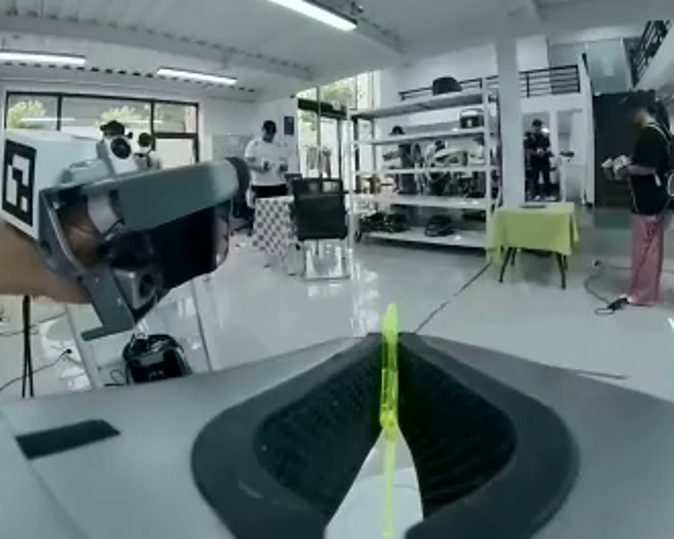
1. Depth estimate for pixel (462,268), please.
approx. 3.12 m
2. Depth estimate for pixel (297,223), please.
approx. 3.00 m
3. Depth estimate for pixel (530,323), please.
approx. 1.95 m
4. Depth estimate for pixel (225,37), please.
approx. 3.25 m
5. Depth estimate for pixel (497,219), please.
approx. 2.44 m
6. Depth estimate for pixel (141,60), please.
approx. 3.64 m
